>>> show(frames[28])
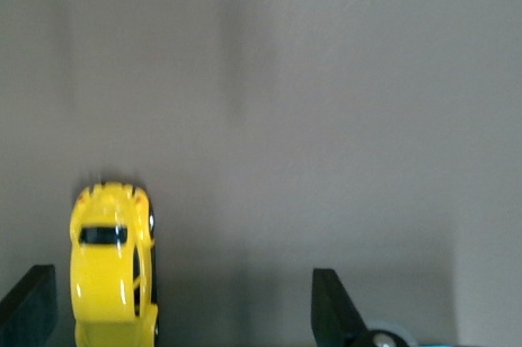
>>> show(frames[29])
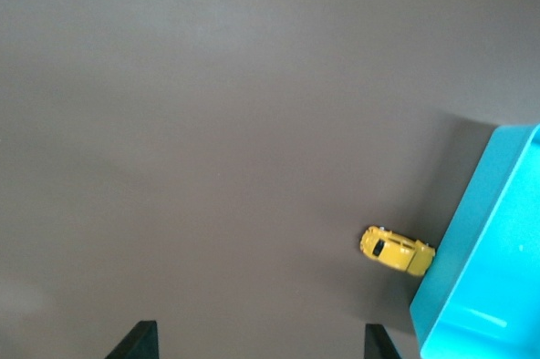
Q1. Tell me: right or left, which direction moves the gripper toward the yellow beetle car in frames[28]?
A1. left

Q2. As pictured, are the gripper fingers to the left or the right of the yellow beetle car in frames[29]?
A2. left

